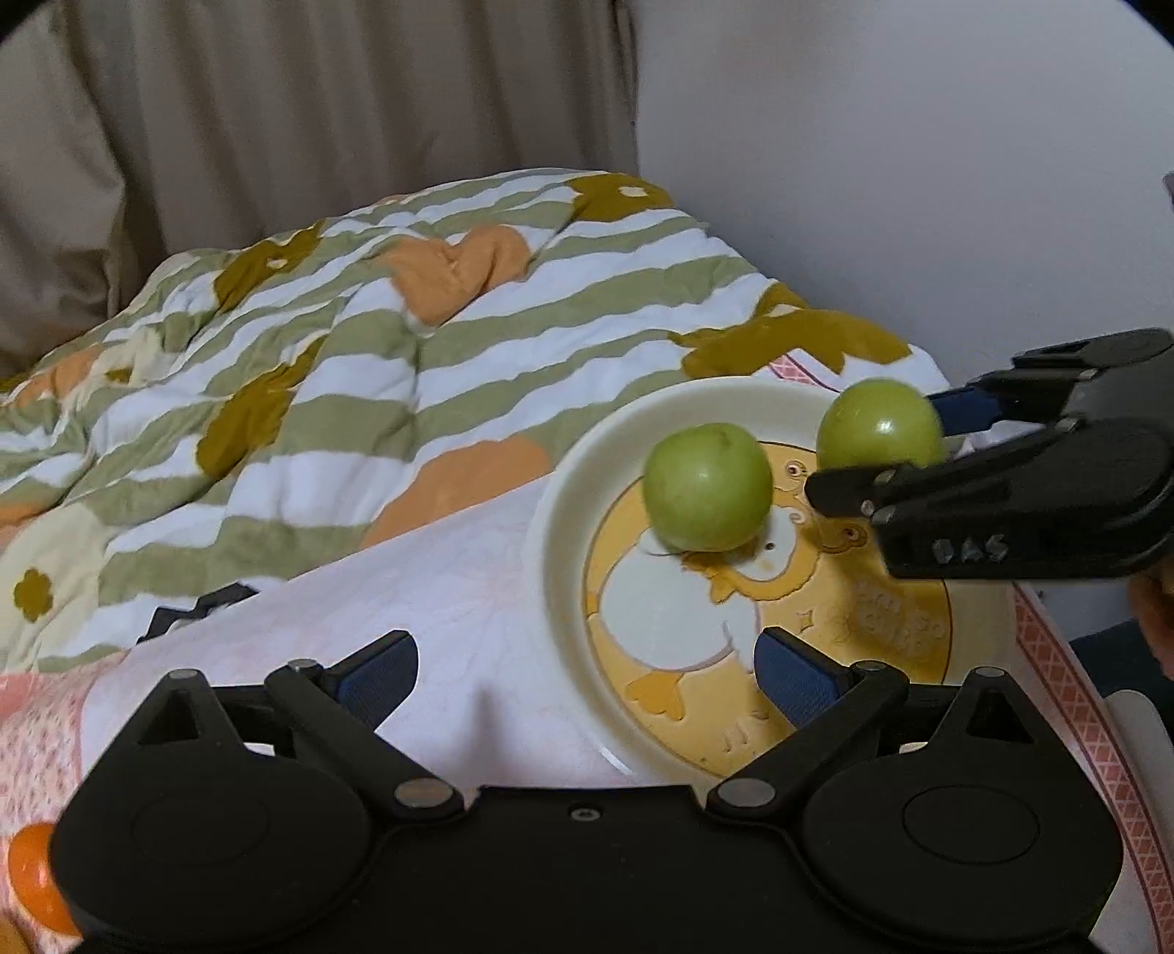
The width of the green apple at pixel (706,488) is 5.1 centimetres.
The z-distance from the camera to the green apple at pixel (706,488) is 19.9 centimetres.
